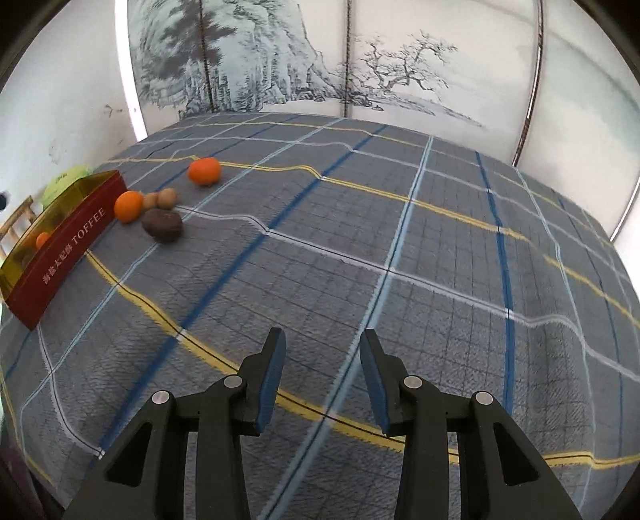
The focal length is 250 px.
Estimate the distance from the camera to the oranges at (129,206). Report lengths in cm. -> 21.0
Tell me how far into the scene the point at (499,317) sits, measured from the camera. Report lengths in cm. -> 14.3
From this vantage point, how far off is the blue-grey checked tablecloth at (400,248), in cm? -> 19.1
